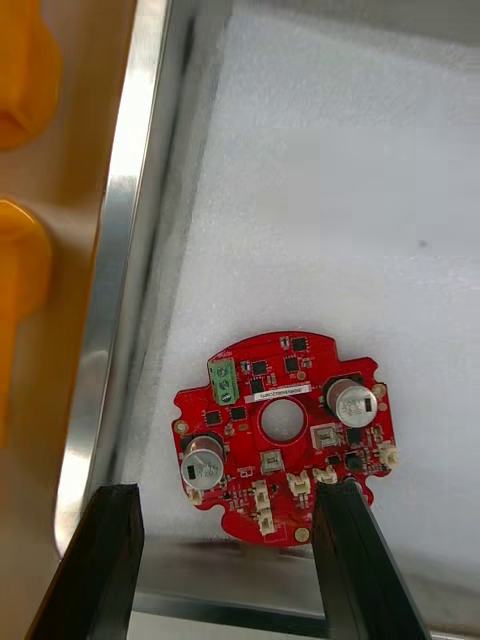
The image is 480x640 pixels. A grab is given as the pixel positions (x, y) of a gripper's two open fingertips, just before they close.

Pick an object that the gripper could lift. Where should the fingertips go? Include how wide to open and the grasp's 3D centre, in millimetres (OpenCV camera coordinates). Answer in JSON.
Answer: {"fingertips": [[308, 423], [388, 370]], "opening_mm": 39, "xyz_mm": [48, 35, 160]}

